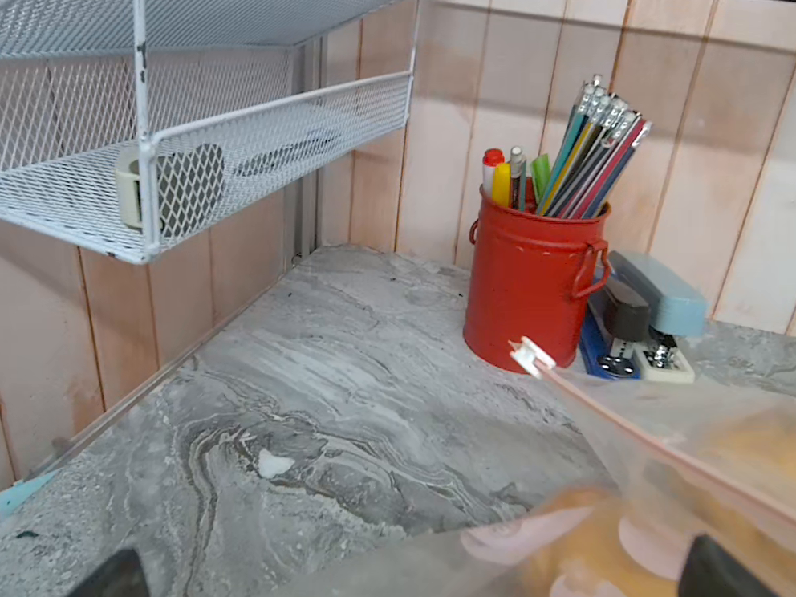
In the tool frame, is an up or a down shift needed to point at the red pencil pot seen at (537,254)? Down
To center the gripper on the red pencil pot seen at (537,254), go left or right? Right
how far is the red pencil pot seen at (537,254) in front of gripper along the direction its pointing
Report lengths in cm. About 26.0 centimetres
